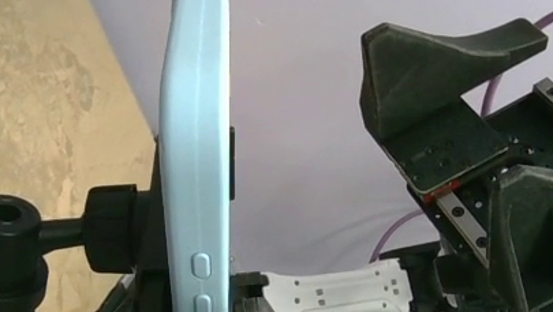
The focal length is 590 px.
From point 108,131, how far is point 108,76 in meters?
0.073

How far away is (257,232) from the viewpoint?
0.847m

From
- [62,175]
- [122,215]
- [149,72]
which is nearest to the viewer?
[122,215]

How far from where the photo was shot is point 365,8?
0.709 m

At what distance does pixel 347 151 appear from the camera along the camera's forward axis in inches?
30.63

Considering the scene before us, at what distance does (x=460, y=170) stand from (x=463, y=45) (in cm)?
6.1

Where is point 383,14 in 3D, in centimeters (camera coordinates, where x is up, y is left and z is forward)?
(16.3, -12.1, 70.9)

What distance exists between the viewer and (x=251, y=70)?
0.760 m

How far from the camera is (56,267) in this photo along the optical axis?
1.685 ft

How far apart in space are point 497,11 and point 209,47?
64.8 cm

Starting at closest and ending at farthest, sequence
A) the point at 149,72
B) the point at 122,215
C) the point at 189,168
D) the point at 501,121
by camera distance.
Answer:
the point at 189,168 < the point at 122,215 < the point at 501,121 < the point at 149,72

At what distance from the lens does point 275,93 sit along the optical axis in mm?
766

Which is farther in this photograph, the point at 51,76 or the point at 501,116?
the point at 51,76

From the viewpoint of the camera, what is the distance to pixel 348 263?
2.759 feet

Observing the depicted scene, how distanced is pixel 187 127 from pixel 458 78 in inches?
9.27

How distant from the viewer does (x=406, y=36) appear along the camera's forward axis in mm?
268

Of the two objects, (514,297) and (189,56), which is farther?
(514,297)

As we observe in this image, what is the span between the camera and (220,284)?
0.366 feet

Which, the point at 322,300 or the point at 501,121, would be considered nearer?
the point at 501,121

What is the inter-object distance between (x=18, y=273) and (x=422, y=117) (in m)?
0.223

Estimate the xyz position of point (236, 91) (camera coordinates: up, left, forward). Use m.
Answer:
(0.082, 0.054, 0.774)

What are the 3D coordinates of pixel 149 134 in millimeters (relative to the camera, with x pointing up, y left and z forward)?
(27, 166, 754)

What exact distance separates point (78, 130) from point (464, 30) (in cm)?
44.7
